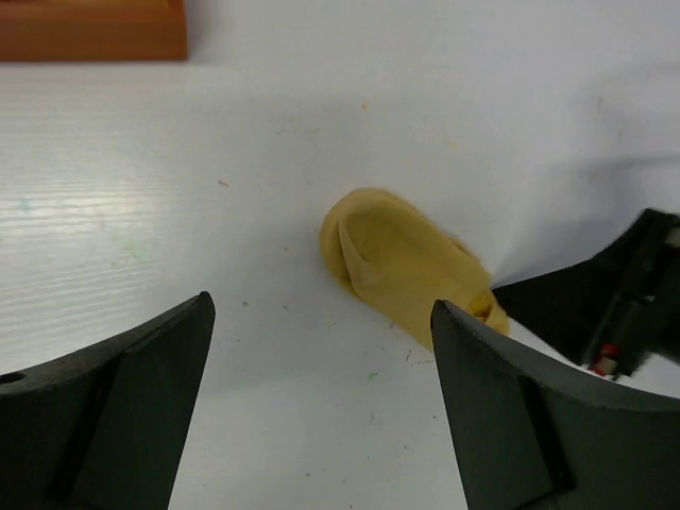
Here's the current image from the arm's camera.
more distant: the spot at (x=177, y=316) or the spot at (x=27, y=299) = spot at (x=27, y=299)
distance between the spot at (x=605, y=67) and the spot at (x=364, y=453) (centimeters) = 35
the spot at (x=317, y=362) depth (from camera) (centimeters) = 27
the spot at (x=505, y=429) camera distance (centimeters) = 8
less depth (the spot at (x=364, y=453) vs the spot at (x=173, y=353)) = spot at (x=173, y=353)
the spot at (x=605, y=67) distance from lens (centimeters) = 33
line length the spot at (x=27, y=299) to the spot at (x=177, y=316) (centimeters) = 15
